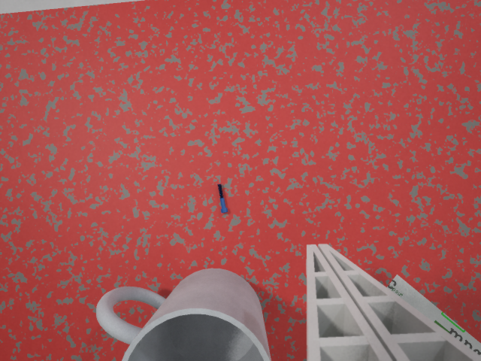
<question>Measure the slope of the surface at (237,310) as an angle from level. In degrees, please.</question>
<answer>90</answer>
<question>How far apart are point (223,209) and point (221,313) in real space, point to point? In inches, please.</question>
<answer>4.4</answer>
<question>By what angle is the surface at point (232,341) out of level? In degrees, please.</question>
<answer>0</answer>
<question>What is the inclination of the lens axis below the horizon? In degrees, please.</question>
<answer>85</answer>
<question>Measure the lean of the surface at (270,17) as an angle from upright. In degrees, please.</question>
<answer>90</answer>
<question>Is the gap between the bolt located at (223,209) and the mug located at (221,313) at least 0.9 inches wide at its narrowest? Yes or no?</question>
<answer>yes</answer>
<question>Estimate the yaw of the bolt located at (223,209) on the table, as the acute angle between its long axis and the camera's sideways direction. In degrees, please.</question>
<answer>79</answer>
